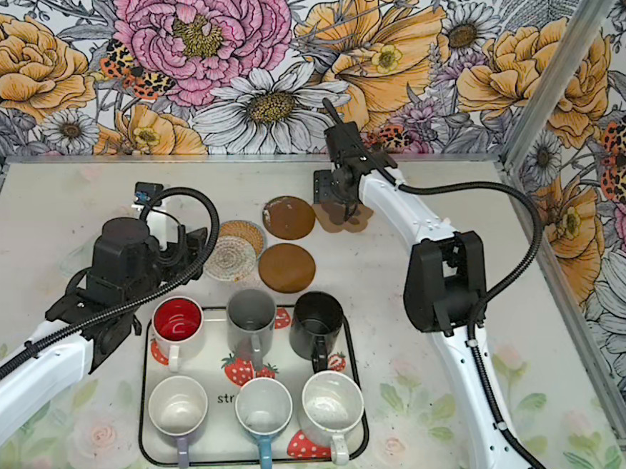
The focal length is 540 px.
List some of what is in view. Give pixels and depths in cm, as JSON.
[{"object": "white mug purple handle", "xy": [178, 405], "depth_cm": 86.6}, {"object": "grey mug", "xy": [250, 321], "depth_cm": 93.6}, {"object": "red interior mug", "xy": [176, 320], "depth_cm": 94.9}, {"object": "white mug blue handle", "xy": [262, 408], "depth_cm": 86.2}, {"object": "black mug", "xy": [316, 322], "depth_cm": 94.8}]
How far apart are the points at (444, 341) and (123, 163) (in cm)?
81.5
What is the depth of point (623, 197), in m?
0.937
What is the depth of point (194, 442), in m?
0.833
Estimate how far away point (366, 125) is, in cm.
122.7
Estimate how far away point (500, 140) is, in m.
1.267
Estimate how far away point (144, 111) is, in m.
1.190
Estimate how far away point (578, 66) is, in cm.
106.4
